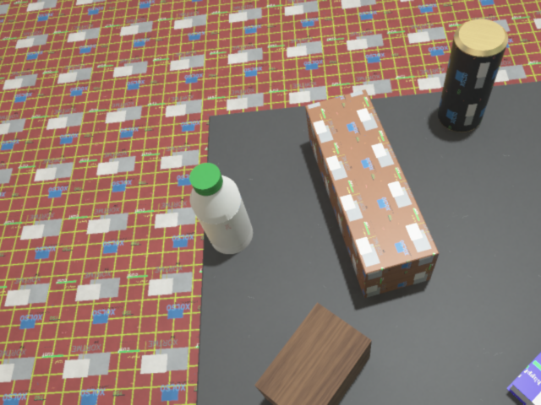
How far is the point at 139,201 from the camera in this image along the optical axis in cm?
139.6

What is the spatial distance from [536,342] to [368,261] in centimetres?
18.3

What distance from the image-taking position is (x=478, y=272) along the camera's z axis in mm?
551

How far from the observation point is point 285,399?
45.2 cm

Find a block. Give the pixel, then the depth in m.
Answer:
[316, 362], 0.464 m

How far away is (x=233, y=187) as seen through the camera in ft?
1.745

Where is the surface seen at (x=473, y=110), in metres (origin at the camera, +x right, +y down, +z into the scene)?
(0.233, -0.105, 0.601)

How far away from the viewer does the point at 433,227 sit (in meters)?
0.583

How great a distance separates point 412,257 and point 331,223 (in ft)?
0.418

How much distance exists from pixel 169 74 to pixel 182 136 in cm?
24.6

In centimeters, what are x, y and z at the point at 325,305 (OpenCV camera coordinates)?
(5.8, 10.9, 55.6)

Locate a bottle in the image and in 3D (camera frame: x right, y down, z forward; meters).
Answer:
[220, 209], at (-0.049, 0.007, 0.521)

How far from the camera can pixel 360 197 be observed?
53.6cm

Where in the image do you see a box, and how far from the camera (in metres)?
(369,195), 0.536 metres

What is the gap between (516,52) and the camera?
147.0 cm

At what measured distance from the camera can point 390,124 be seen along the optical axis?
0.660 metres

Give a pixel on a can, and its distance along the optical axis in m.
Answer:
(471, 73), 0.551 m

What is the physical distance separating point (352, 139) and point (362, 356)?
0.230 m
